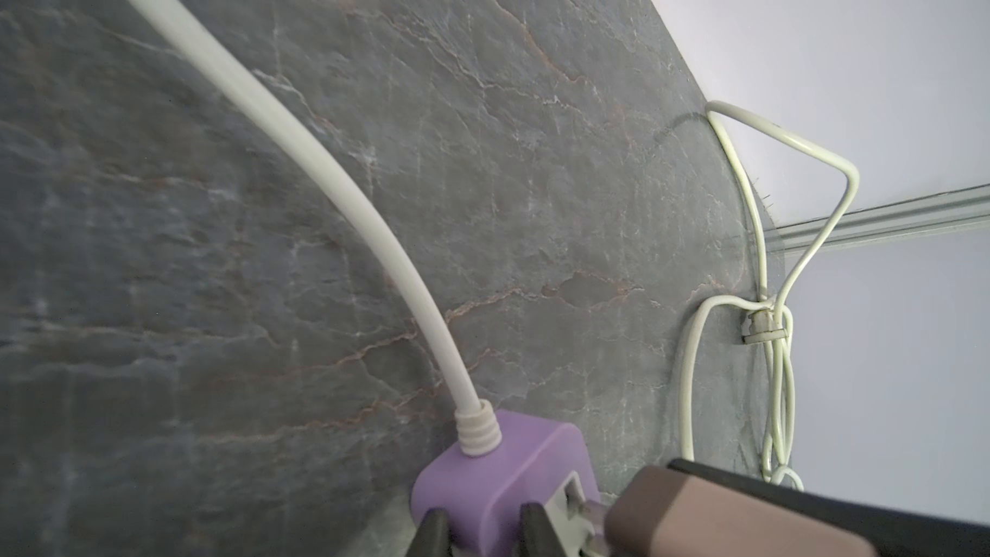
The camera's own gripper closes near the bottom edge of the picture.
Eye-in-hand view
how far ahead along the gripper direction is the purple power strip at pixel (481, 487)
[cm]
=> Estimated 0.7cm.
